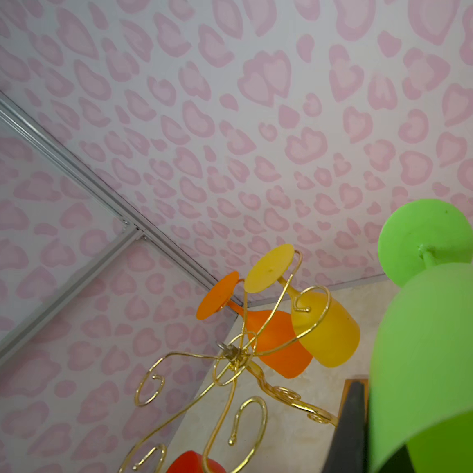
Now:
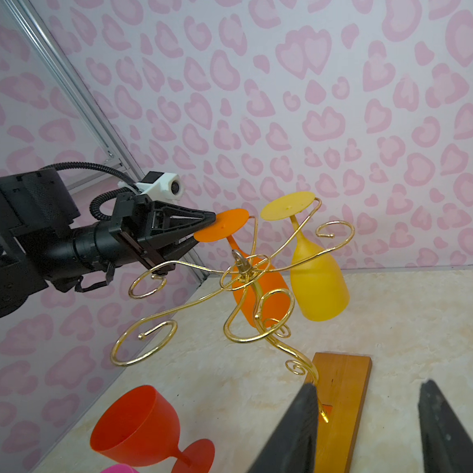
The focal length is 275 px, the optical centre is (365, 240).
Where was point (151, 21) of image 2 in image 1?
[119, 92]
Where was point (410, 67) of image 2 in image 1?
[378, 63]
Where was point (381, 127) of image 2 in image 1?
[364, 134]
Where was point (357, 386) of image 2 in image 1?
hidden
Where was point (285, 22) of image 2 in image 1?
[238, 54]
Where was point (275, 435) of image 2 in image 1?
on the gripper
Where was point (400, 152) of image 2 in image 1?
[390, 154]
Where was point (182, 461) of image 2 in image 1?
out of view
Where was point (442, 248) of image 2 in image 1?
hidden
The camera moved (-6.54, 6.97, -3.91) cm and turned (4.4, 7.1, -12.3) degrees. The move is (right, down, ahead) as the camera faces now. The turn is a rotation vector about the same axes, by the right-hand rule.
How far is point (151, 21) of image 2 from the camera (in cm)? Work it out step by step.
In image 1: (119, 92)
Lens distortion: small, but non-square pixels can throw off triangulation
Depth by eye ≈ 57.4 cm
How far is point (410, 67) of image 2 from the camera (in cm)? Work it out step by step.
In image 1: (378, 63)
Lens distortion: small, but non-square pixels can throw off triangulation
Depth by eye ≈ 51.3 cm
